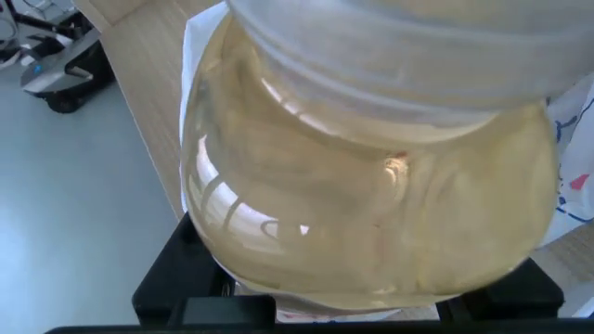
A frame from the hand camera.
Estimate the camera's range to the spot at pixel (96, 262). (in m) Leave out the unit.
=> 1.07
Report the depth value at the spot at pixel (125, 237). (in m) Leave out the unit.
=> 1.11
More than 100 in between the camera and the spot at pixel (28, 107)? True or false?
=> false
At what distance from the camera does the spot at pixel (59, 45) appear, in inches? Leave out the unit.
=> 56
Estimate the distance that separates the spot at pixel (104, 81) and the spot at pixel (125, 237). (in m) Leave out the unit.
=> 0.82
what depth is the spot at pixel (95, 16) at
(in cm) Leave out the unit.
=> 48
